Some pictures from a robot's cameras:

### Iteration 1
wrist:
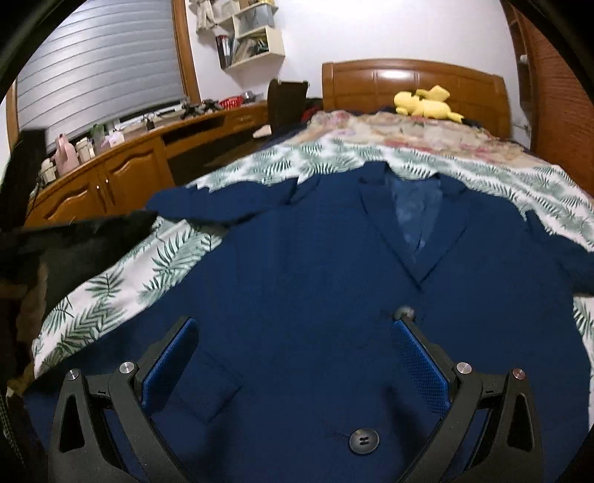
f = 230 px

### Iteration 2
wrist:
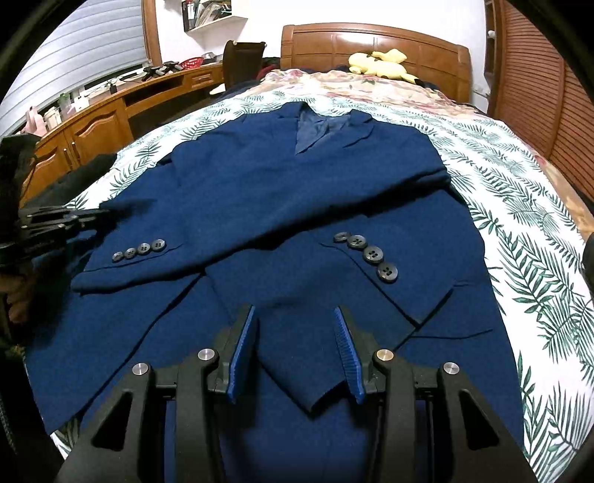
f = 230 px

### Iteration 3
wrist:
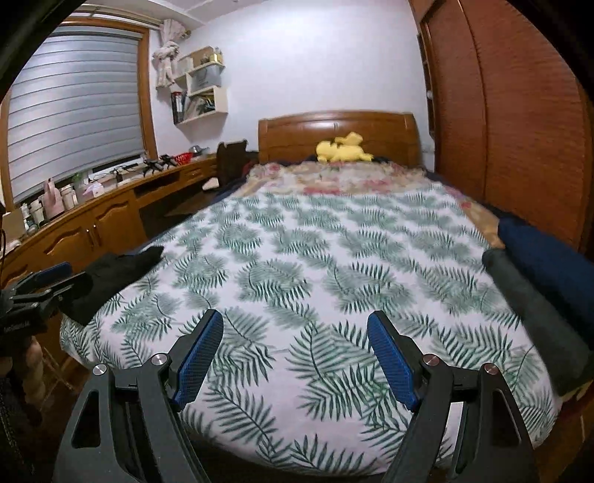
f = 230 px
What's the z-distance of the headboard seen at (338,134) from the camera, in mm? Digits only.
1775
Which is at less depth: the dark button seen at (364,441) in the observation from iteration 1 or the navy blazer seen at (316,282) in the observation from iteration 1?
dark button
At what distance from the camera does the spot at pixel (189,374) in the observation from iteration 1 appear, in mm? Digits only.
145
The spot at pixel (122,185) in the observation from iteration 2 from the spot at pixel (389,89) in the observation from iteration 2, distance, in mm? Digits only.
1295
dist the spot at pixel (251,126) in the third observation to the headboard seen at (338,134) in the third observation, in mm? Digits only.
794
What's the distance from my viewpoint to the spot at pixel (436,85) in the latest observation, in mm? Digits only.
1020
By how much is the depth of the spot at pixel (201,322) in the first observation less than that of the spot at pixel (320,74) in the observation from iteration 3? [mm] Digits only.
1388
